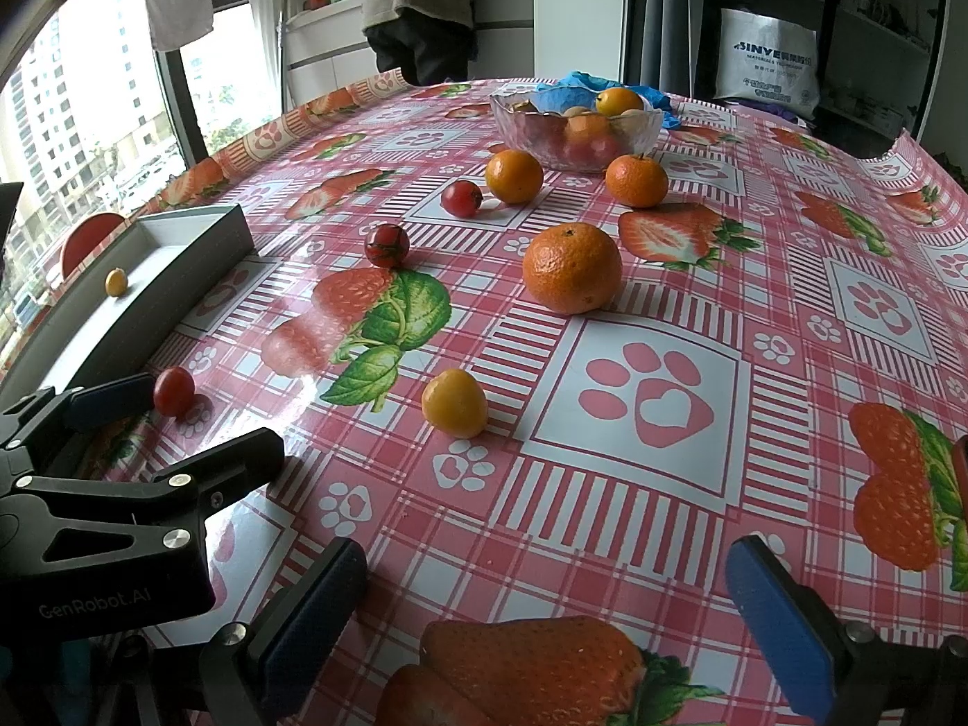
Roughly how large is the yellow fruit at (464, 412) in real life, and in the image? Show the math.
Physical span: about 2.3 cm
Edge pixels: (431, 379), (483, 431)
Span in pixels = sqrt((483 - 431)^2 + (431 - 379)^2) = 74 px
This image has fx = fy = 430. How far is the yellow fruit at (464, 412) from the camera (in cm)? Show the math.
Distance from the camera = focal length * physical span / span in pixels = 430 * 2.3 / 74 = 13.4 cm
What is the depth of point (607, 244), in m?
0.15
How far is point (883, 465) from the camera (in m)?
0.13
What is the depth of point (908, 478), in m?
0.12
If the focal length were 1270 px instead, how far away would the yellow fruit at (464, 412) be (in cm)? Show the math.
Distance from the camera = focal length * physical span / span in pixels = 1270 * 2.3 / 74 = 39.5 cm
